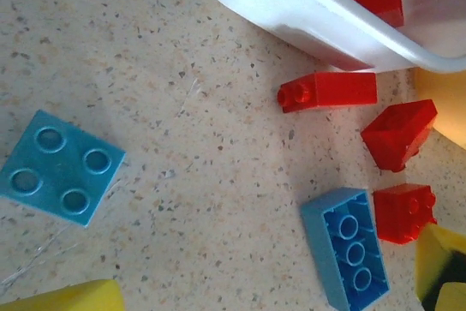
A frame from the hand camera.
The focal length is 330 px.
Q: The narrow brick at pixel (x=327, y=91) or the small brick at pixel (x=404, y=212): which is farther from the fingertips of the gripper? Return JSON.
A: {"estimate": "small brick"}
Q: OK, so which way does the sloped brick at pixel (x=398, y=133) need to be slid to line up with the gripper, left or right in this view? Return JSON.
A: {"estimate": "left"}
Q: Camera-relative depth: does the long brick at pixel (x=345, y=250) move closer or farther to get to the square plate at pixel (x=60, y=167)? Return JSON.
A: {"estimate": "closer"}
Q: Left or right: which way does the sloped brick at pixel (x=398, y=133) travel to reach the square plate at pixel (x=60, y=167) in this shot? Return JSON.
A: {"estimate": "left"}
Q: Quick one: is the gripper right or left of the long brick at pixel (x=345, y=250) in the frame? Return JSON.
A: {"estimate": "left"}
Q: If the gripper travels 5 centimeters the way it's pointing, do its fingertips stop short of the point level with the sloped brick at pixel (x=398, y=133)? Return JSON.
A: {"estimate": true}
